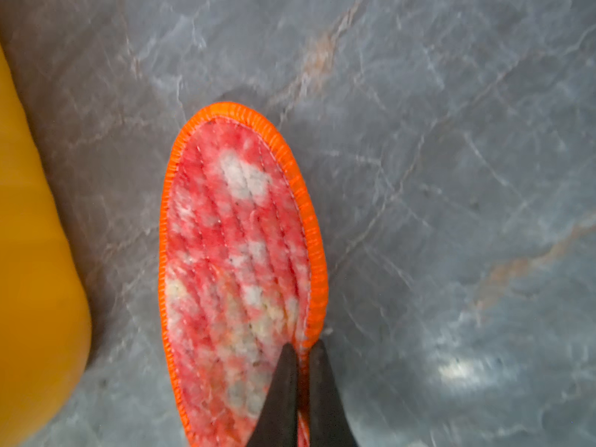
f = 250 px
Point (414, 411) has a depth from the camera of 9.4cm.
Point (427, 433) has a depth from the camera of 9.3cm.
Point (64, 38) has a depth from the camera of 12.3cm.
